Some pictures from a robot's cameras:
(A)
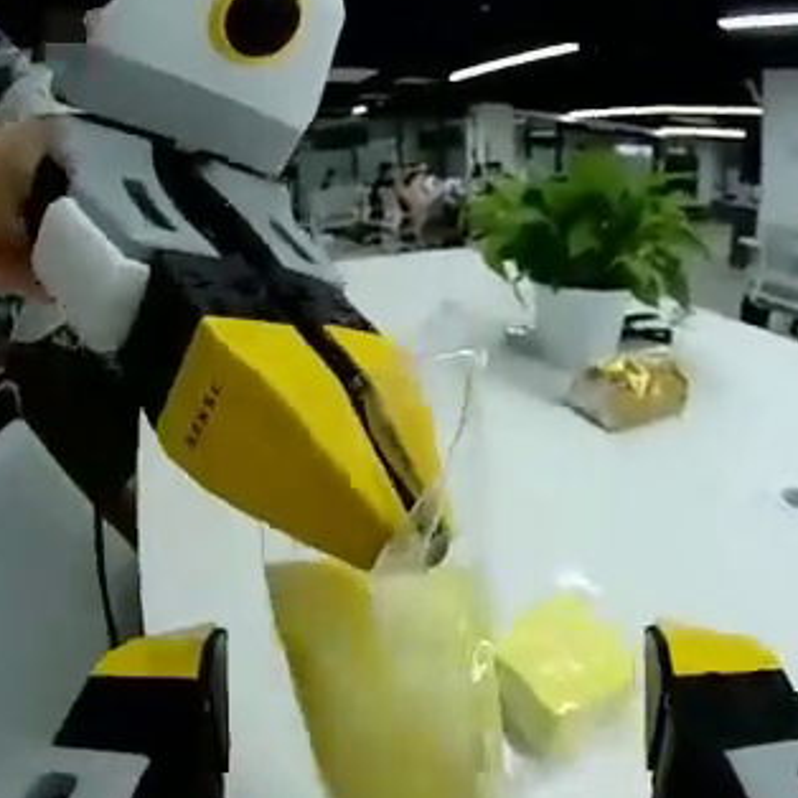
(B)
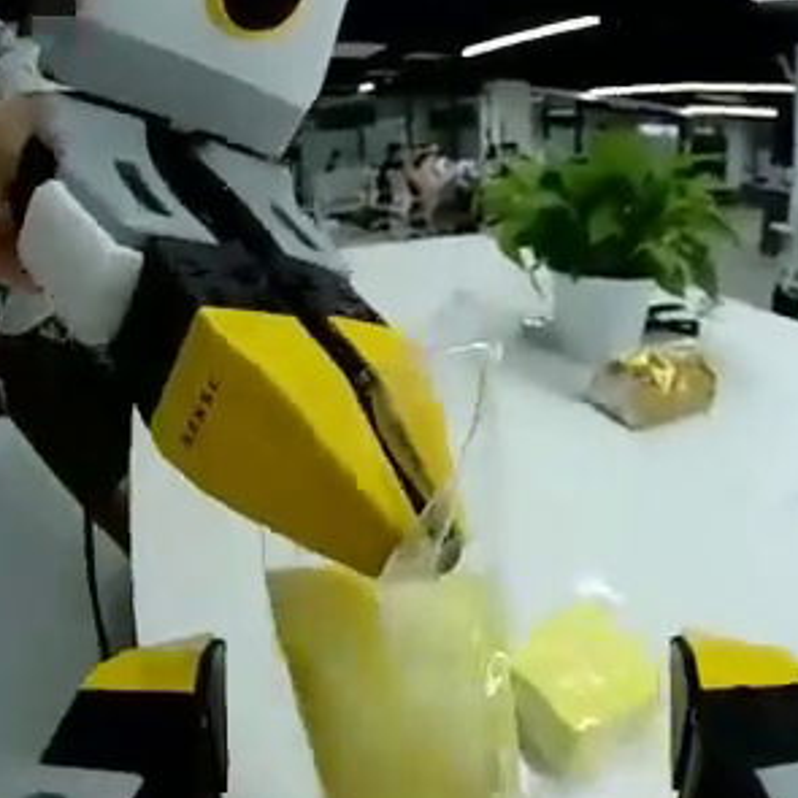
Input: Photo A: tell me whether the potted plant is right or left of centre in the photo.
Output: Right.
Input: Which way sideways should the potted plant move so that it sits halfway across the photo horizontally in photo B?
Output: Left.
